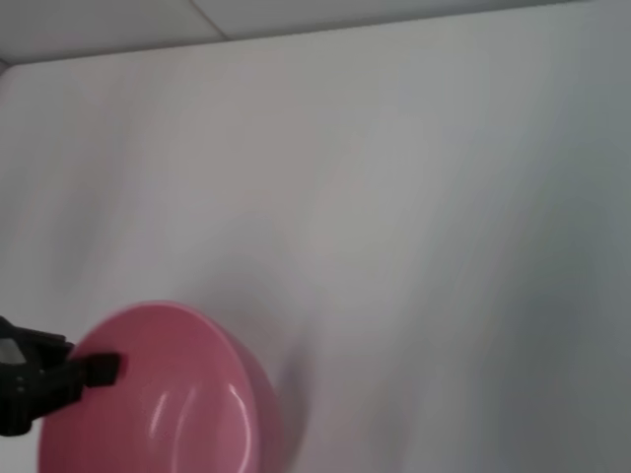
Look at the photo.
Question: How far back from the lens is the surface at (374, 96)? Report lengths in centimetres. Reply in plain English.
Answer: Along the camera's viewing axis, the surface at (374, 96) is 43.6 cm out.

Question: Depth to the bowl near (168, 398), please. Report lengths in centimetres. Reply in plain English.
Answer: Relative to the camera, the bowl near (168, 398) sits at a depth of 38.9 cm.

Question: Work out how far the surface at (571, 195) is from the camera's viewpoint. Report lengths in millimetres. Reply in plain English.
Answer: From the viewpoint of this photo, the surface at (571, 195) is 357 mm away.

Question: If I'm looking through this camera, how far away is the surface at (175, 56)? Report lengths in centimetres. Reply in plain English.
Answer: The surface at (175, 56) sits 55.1 cm from the camera.

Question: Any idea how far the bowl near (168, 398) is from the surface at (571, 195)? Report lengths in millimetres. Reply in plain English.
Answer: The bowl near (168, 398) and the surface at (571, 195) sit about 273 mm from each other.

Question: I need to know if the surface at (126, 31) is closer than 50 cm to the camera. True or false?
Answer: false

